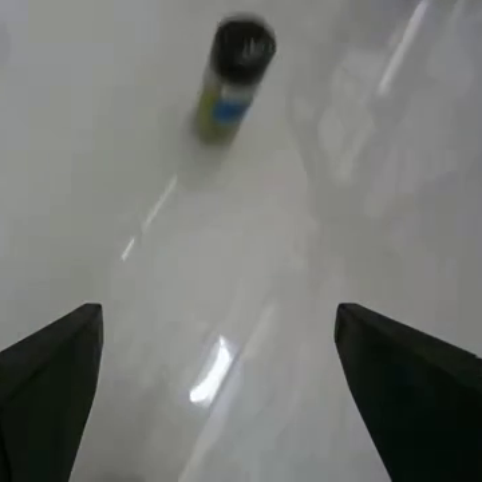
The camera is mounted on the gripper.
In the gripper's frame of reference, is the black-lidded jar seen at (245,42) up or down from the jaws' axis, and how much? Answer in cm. up: 8.5 centimeters
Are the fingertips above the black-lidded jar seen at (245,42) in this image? no
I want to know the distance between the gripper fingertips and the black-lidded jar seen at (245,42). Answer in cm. 25.0 centimeters
